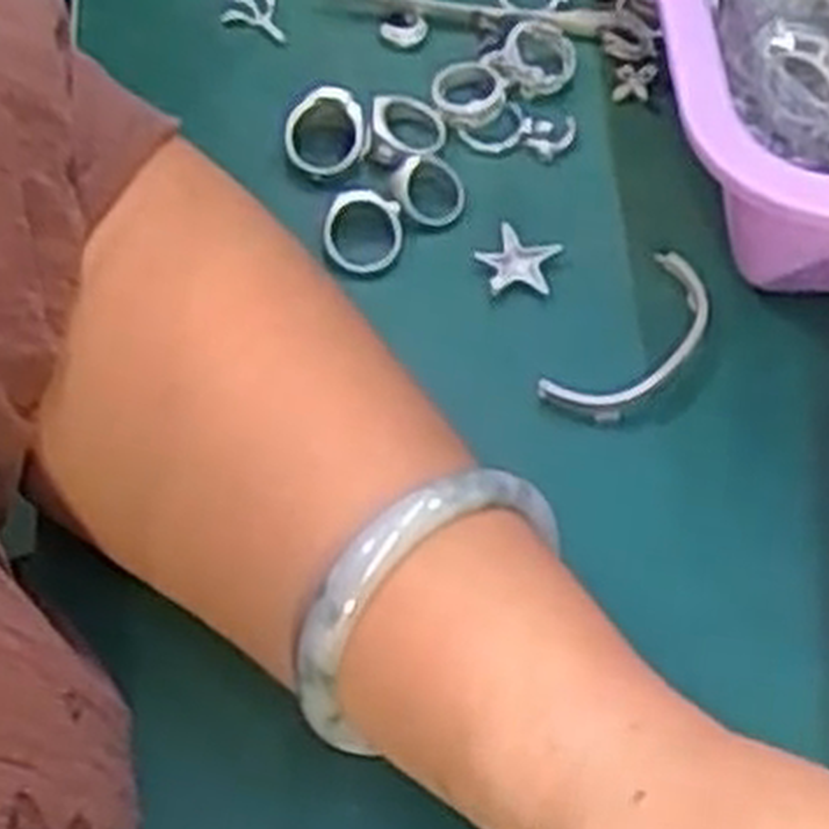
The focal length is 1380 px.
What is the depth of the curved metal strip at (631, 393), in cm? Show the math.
Edges: (693, 267), (562, 409)
True size: about 5.7 cm
Size in the image = sqrt((693 - 562)^2 + (409 - 267)^2) = 193 px
Distance from the camera = focal length * true size / size in the image = 1380 * 5.7 / 193 = 40.8 cm
